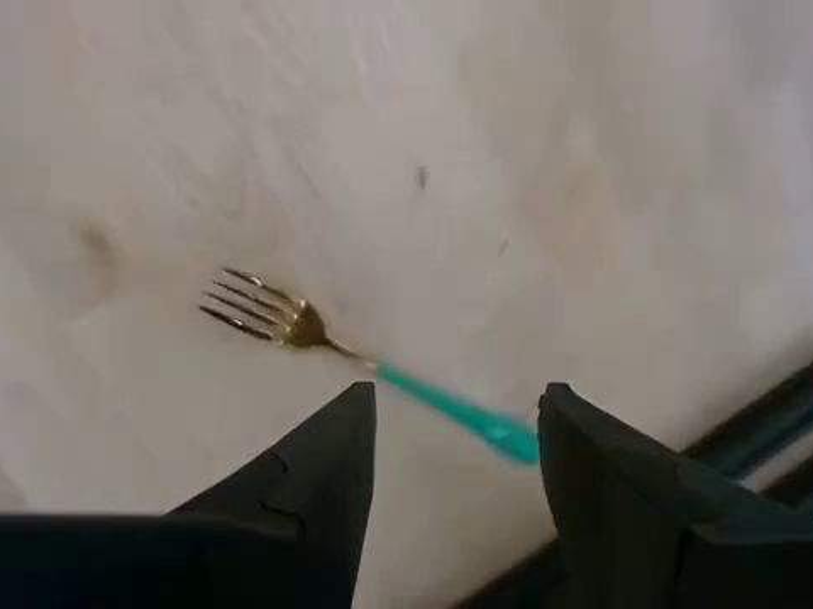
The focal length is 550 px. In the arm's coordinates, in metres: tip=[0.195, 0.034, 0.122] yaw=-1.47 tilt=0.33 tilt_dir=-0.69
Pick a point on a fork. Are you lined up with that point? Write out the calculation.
Fork: pixel (353, 359)
Where the gripper would land: (355, 313)
Gap right in the picture ≈ -0.002 m
Gap up in the picture ≈ -0.020 m
Picture right, in the arm's axes = (cos(yaw), sin(yaw)) = (cos(-1.47), sin(-1.47)) = (0.101, -0.995)
Picture up, in the arm's axes = (-sin(yaw), cos(yaw)) = (0.995, 0.101)
Move = gap right * picture right + gap up * picture up = -0.002 * (0.101, -0.995) + (-0.020) * (0.995, 0.101) = (-0.020, 0.000) m
Goal = tip + move = (0.195, 0.034) + (-0.020, 0.000) = (0.175, 0.034) m
Length of the move = sqrt((-0.020)^2 + 0.000^2) = 0.02000 m
Lined up (within 0.02 m)? 0.02000 >= 0.02, so no
